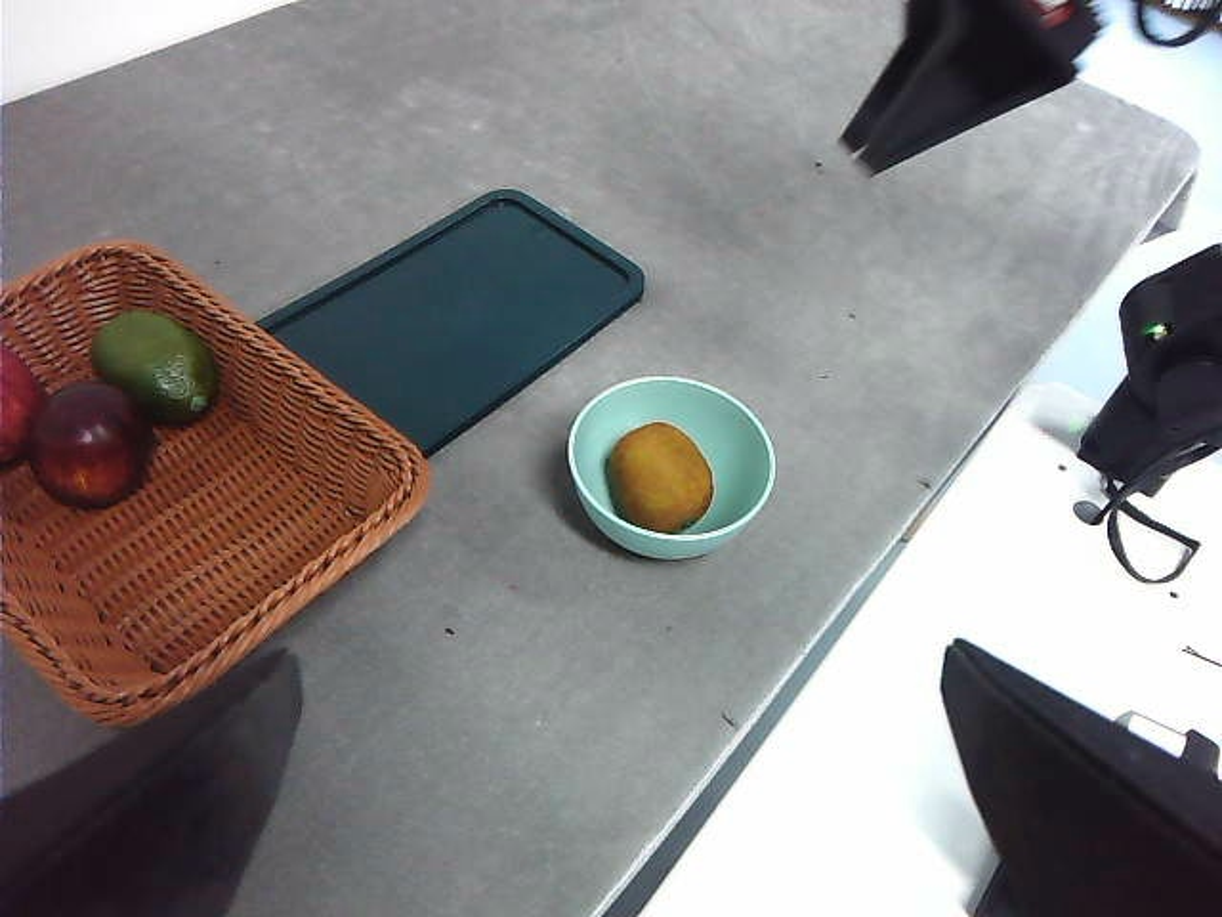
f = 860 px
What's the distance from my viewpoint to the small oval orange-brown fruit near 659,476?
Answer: around 19.8 in
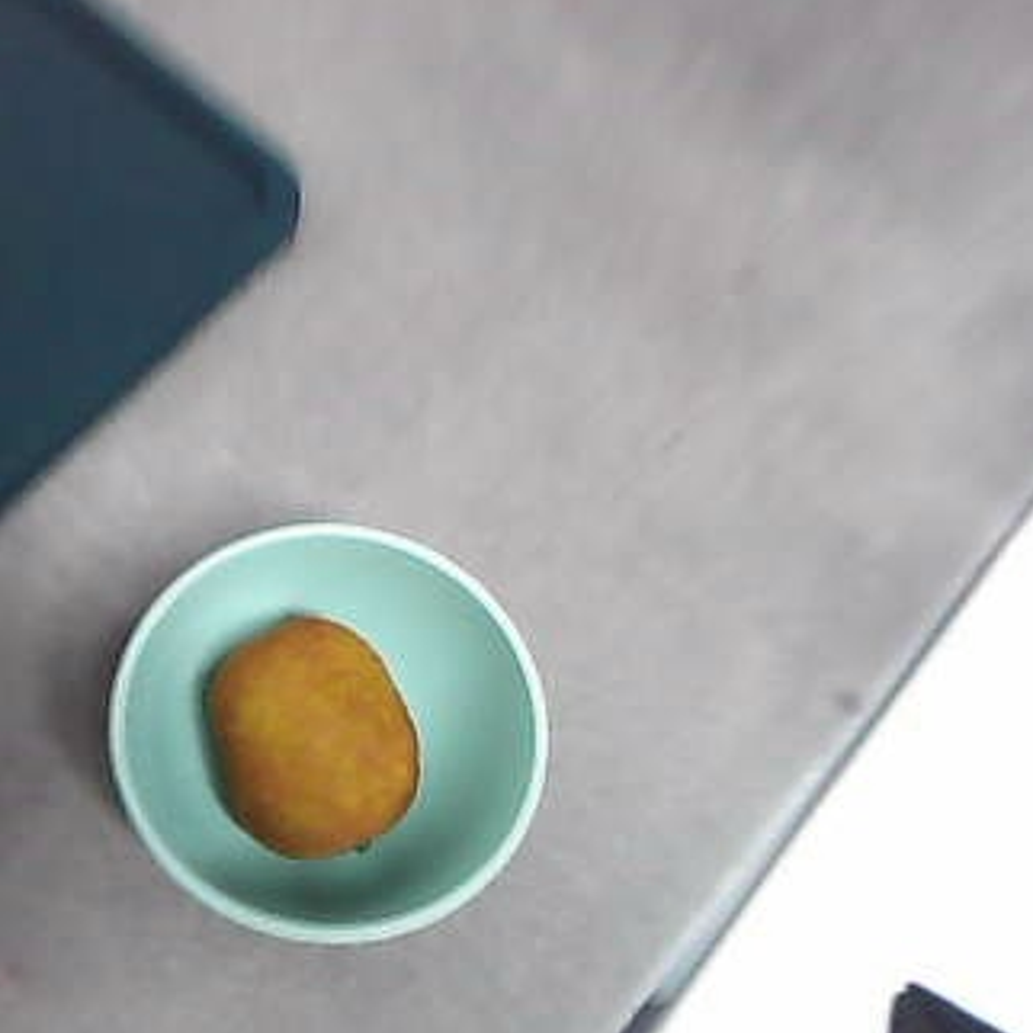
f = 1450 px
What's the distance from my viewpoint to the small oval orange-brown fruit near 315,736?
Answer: around 16.2 in
